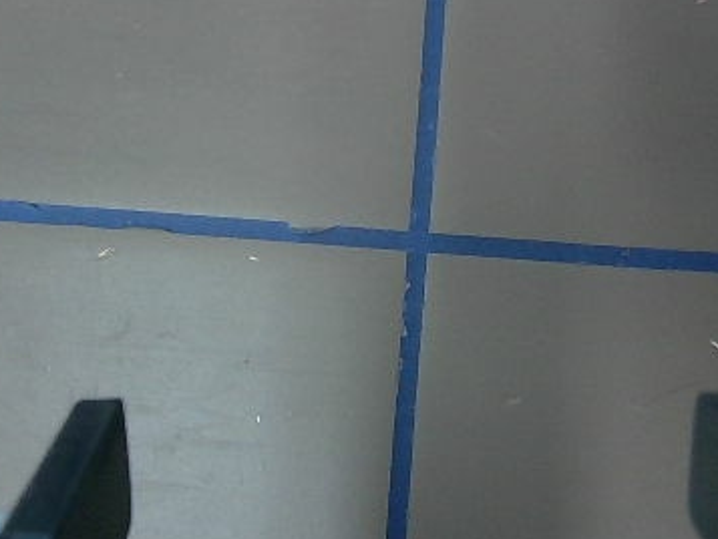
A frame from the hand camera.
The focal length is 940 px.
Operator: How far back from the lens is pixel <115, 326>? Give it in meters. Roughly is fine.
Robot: approx. 0.46 metres
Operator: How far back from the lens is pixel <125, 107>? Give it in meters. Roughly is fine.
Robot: approx. 0.46 metres
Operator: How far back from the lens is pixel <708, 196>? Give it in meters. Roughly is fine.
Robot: approx. 0.46 metres
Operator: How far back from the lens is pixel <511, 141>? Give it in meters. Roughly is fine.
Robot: approx. 0.46 metres
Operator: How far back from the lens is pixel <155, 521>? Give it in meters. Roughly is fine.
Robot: approx. 0.46 metres
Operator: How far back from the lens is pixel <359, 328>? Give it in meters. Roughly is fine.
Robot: approx. 0.46 metres
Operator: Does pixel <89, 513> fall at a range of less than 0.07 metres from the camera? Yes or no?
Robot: no
